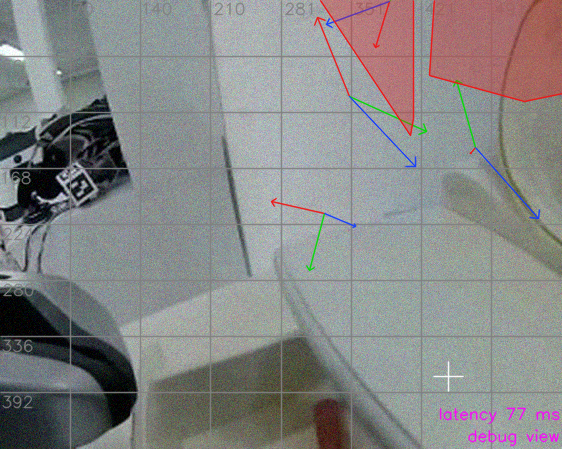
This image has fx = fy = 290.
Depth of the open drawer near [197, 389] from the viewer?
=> Around 12.5 cm
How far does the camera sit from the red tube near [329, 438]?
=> Around 12.4 cm
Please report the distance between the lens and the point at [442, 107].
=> Around 21.2 cm
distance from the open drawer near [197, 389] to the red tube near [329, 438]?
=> Around 7.5 cm
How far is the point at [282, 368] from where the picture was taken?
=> Around 14.2 cm
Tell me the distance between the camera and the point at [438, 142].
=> Around 22.1 cm
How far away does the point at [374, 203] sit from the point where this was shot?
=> Around 31.2 cm
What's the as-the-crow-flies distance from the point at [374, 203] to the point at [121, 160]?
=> Around 74.6 cm
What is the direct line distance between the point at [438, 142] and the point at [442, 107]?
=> Around 2.7 cm
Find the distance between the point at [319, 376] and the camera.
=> Around 15.3 cm
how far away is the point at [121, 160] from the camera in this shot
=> Around 81.1 cm
